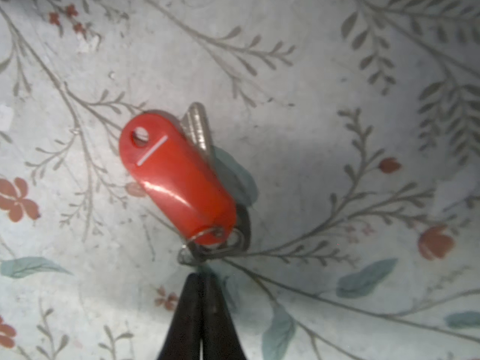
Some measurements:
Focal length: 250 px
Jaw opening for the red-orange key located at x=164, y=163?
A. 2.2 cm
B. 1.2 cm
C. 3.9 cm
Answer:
A.
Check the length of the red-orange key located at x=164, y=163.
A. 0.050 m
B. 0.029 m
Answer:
A.
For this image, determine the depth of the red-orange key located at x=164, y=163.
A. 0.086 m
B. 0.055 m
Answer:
A.
